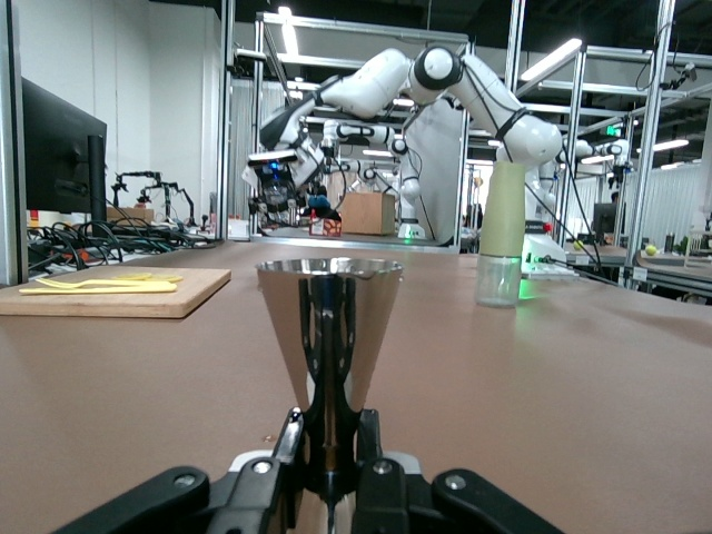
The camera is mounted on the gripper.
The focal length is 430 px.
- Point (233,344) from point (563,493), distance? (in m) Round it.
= 0.31
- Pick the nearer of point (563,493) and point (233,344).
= point (563,493)
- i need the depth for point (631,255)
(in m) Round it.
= 1.89
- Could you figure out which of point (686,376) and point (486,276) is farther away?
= point (486,276)
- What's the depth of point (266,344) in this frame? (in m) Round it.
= 0.44
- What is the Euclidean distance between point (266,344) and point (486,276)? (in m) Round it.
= 0.42
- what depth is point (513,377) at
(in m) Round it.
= 0.38
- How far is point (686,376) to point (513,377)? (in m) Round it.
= 0.18
